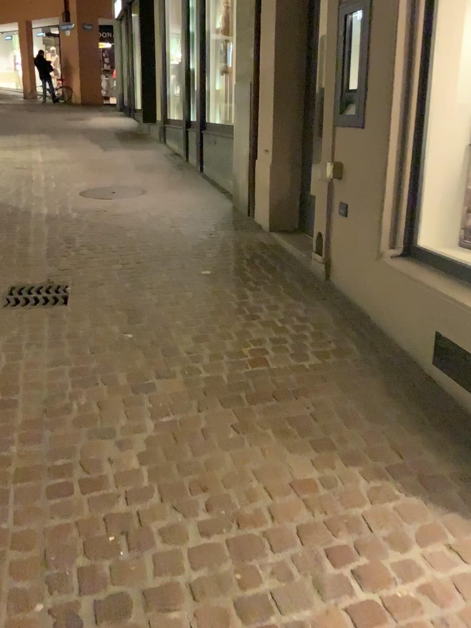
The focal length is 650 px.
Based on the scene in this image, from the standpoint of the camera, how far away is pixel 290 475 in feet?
7.19

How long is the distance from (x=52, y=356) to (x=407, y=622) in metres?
2.03

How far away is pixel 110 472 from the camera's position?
2217mm

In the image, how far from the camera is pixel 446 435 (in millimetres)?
2414

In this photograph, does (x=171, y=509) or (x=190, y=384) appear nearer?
(x=171, y=509)

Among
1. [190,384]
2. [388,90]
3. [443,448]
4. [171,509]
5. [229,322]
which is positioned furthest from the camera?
[229,322]

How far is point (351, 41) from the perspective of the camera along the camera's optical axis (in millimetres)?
3581

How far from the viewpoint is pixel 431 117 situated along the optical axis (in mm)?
3224

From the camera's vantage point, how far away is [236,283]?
4054mm

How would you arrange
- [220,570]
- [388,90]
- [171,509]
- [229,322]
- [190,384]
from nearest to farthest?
[220,570]
[171,509]
[190,384]
[388,90]
[229,322]

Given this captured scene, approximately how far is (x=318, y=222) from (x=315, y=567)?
2722 mm

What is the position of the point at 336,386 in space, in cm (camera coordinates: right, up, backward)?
(43, -31, -279)

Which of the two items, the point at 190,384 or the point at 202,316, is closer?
the point at 190,384

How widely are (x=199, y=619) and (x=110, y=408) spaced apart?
1.14 metres

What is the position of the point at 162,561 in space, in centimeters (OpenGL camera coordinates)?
(-21, -70, -182)

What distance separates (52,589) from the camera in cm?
172

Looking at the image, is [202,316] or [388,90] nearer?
[388,90]

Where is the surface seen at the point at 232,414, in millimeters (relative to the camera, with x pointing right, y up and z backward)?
(-11, -402, -2581)

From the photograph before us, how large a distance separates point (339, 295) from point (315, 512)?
6.60 ft

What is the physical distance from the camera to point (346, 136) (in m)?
3.73

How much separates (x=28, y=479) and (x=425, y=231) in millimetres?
2282

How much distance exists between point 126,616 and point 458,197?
257 centimetres

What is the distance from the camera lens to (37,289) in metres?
3.96
